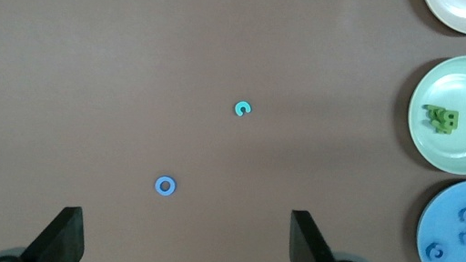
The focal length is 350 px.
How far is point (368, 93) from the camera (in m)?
0.599
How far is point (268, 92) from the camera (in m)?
0.594
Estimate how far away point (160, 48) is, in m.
0.585
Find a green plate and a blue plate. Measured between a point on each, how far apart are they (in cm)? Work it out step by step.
Green plate: at (460, 85), depth ≈ 59.8 cm
Blue plate: at (458, 224), depth ≈ 60.7 cm
Difference across the image ≈ 24.2 cm
Depth difference = 60.7 - 59.8 = 0.9 cm
Total distance = √(difference across the image² + depth difference²) = √(24.2² + 0.9²) = 24.2 cm
